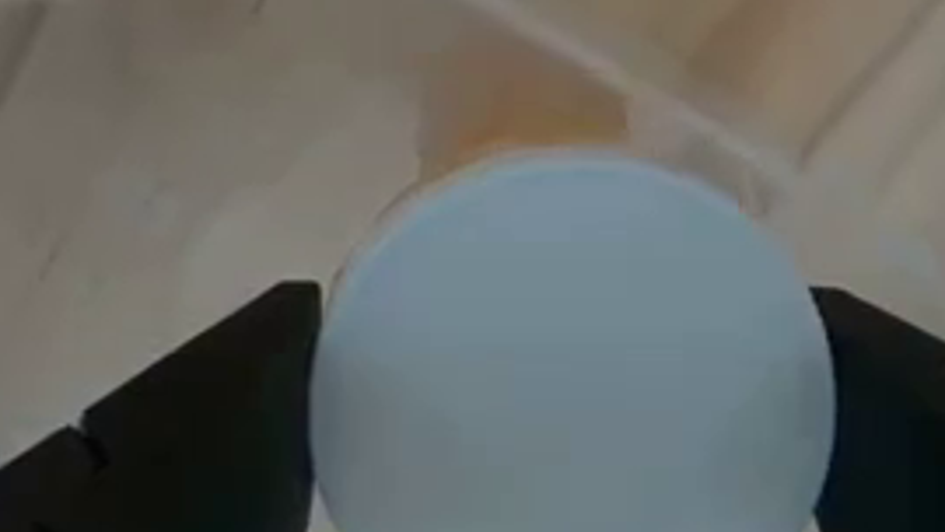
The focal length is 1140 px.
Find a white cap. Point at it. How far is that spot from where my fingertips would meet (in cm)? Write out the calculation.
Where the fingertips would meet: at (572, 353), depth: about 11.0 cm
White cap: at (572, 376), depth: about 9.0 cm
Forward = object depth - fingertip depth = 9.0 - 11.0 = -2.0 cm
Right of the fingertips: about -0.2 cm
Down from the fingertips: about -0.1 cm
Straight-line distance = sqrt(forward^2 + right^2 + down^2) = sqrt((-2.0)^2 + (-0.2)^2 + (-0.1)^2) = 2.0 cm
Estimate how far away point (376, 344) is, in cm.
9.0
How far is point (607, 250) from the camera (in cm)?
8.9
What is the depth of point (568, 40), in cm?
17.2
